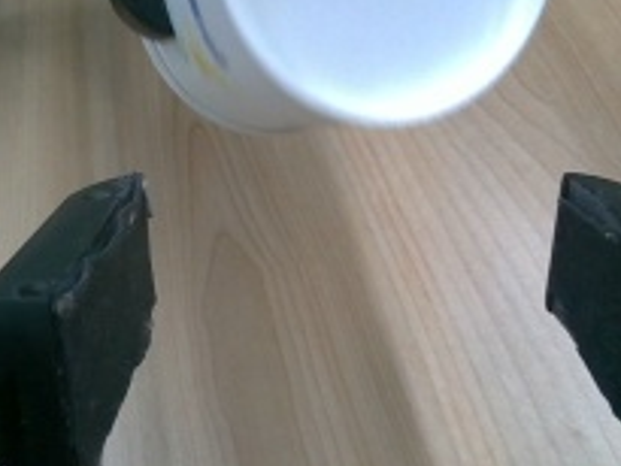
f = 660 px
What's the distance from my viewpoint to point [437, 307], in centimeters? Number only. 20.9
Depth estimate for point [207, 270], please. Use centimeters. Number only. 23.3
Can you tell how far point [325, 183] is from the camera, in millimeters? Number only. 244
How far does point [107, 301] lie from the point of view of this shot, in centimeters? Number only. 7.7
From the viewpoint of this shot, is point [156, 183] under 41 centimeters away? Yes
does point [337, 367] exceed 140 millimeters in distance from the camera Yes
